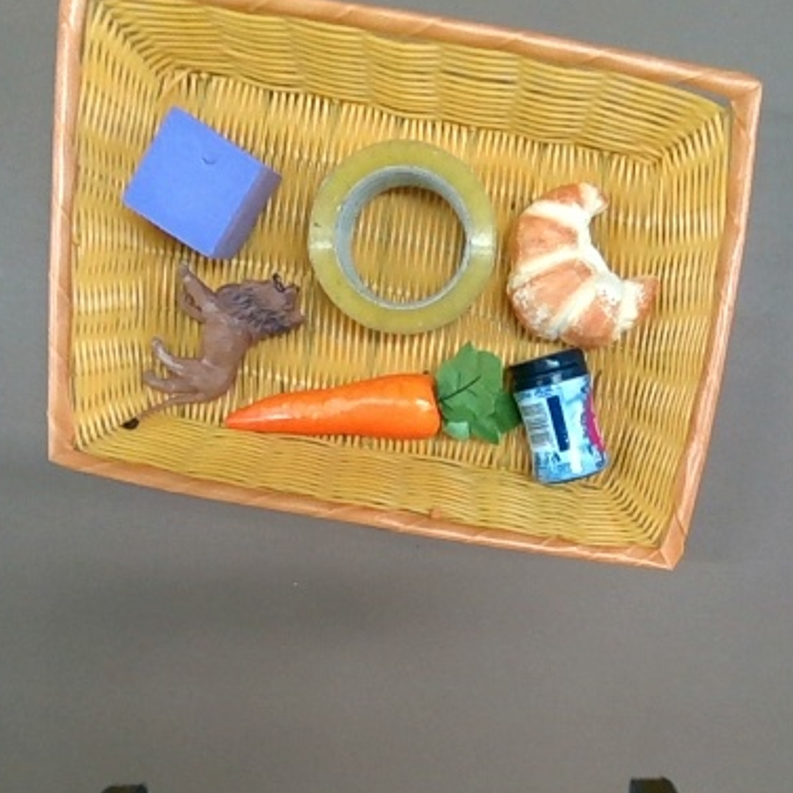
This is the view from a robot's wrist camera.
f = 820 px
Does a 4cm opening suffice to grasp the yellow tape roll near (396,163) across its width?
no
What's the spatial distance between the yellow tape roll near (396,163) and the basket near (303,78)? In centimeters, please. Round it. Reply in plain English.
The Euclidean distance from the yellow tape roll near (396,163) to the basket near (303,78) measures 8cm.
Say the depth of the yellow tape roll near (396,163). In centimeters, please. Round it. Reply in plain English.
The depth of the yellow tape roll near (396,163) is 47cm.
